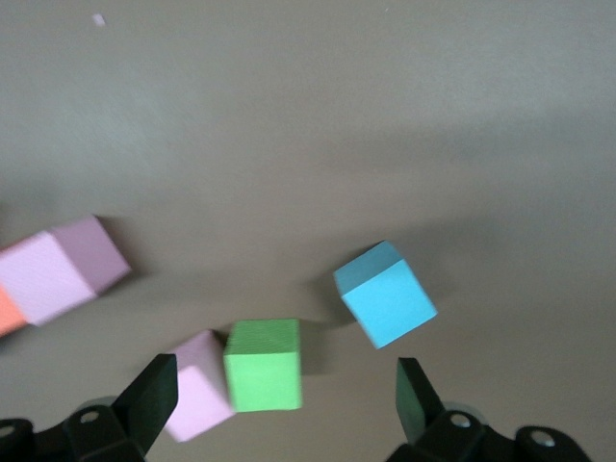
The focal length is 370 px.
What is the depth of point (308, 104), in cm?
32.3
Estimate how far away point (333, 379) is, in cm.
40.0
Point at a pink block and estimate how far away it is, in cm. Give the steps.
Position in the image: (199, 399)
Endpoints: (185, 341), (202, 432)
Apparent size = sqrt((202 - 185)**2 + (432 - 341)**2) = 93 px
Physical size ~ 8.5 cm
Distance = focal length * physical size / apparent size = 370 * 8.5 / 93 = 33.8 cm
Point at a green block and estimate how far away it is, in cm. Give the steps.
Position in the image: (263, 365)
Endpoints: (260, 319), (264, 410)
Apparent size = sqrt((264 - 260)**2 + (410 - 319)**2) = 91 px
Physical size ~ 8.2 cm
Distance = focal length * physical size / apparent size = 370 * 8.2 / 91 = 33.3 cm
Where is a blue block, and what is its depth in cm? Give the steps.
Position in the image: (385, 293)
Endpoints: (359, 256), (407, 332)
Apparent size = sqrt((407 - 359)**2 + (332 - 256)**2) = 90 px
Physical size ~ 8.0 cm
Distance = focal length * physical size / apparent size = 370 * 8.0 / 90 = 32.9 cm
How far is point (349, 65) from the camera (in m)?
0.316
